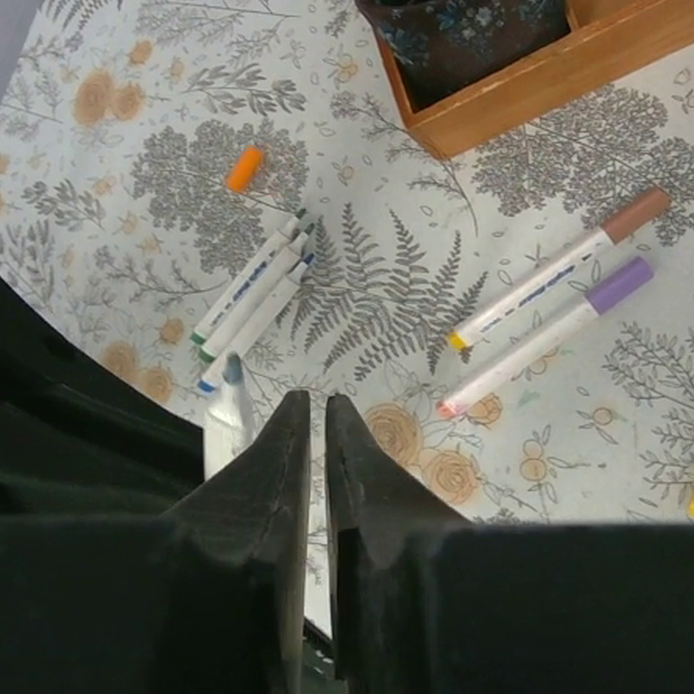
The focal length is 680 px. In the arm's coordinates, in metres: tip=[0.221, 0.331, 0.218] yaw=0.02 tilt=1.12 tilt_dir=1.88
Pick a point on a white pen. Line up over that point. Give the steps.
White pen: pixel (284, 234)
Where the gripper would land: (546, 421)
Error right in the image ~ -0.147 m
Error up in the image ~ 0.114 m
Image right, in the arm's axes = (cos(yaw), sin(yaw)) = (cos(0.02), sin(0.02)) = (1.000, 0.020)
Image up, in the arm's axes = (-sin(yaw), cos(yaw)) = (-0.020, 1.000)
Move = error right * image right + error up * image up = -0.147 * (1.000, 0.020) + 0.114 * (-0.020, 1.000) = (-0.149, 0.111) m
Goal = tip + move = (0.221, 0.331) + (-0.149, 0.111) = (0.072, 0.442) m
Distance to move = sqrt((-0.149)**2 + 0.111**2) = 0.186 m
Lined up before the move (within 0.02 m)? 0.186 >= 0.02, so no
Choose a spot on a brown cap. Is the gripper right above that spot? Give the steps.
Brown cap: pixel (652, 203)
Where the gripper would land: (546, 421)
Error right in the image ~ 0.055 m
Error up in the image ~ 0.099 m
Image right, in the arm's axes = (cos(yaw), sin(yaw)) = (cos(0.02), sin(0.02)) = (1.000, 0.020)
Image up, in the arm's axes = (-sin(yaw), cos(yaw)) = (-0.020, 1.000)
Move = error right * image right + error up * image up = 0.055 * (1.000, 0.020) + 0.099 * (-0.020, 1.000) = (0.053, 0.100) m
Goal = tip + move = (0.221, 0.331) + (0.053, 0.100) = (0.274, 0.431) m
Distance to move = sqrt(0.053**2 + 0.100**2) = 0.113 m
Lined up (within 0.02 m)? 0.113 >= 0.02, so no
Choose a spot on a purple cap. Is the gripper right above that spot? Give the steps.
Purple cap: pixel (633, 273)
Where the gripper would land: (546, 421)
Error right in the image ~ 0.045 m
Error up in the image ~ 0.067 m
Image right, in the arm's axes = (cos(yaw), sin(yaw)) = (cos(0.02), sin(0.02)) = (1.000, 0.020)
Image up, in the arm's axes = (-sin(yaw), cos(yaw)) = (-0.020, 1.000)
Move = error right * image right + error up * image up = 0.045 * (1.000, 0.020) + 0.067 * (-0.020, 1.000) = (0.044, 0.068) m
Goal = tip + move = (0.221, 0.331) + (0.044, 0.068) = (0.265, 0.399) m
Distance to move = sqrt(0.044**2 + 0.068**2) = 0.081 m
Lined up (within 0.02 m)? 0.081 >= 0.02, so no
